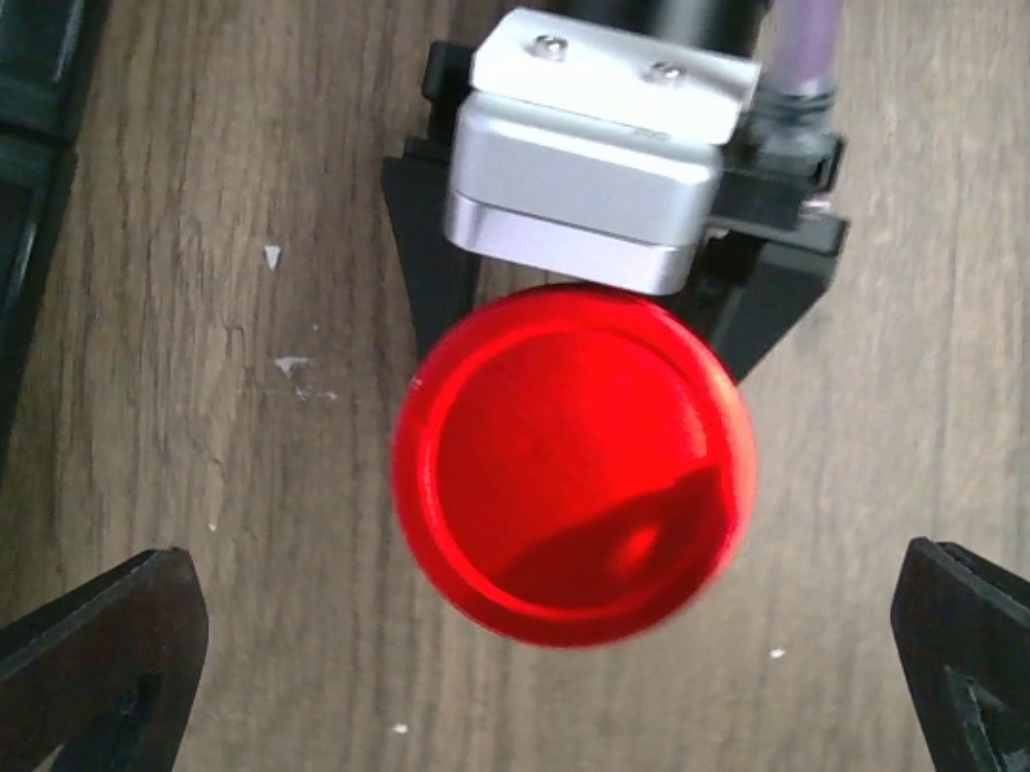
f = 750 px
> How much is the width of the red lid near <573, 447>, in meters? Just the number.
0.063
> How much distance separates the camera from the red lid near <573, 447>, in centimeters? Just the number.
13.0
